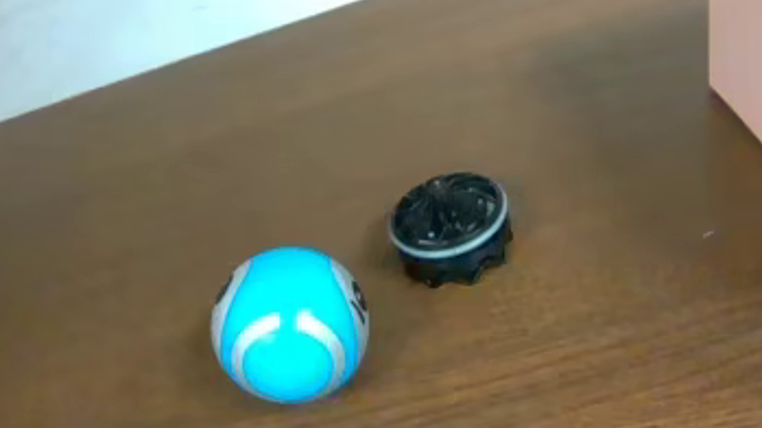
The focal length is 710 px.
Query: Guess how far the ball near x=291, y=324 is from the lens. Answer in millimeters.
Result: 250
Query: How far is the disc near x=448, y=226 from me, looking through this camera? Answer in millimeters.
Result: 304
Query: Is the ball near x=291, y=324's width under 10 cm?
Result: Yes
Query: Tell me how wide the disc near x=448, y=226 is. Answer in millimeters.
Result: 52
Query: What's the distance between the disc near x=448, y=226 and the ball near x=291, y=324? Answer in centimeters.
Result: 9.0
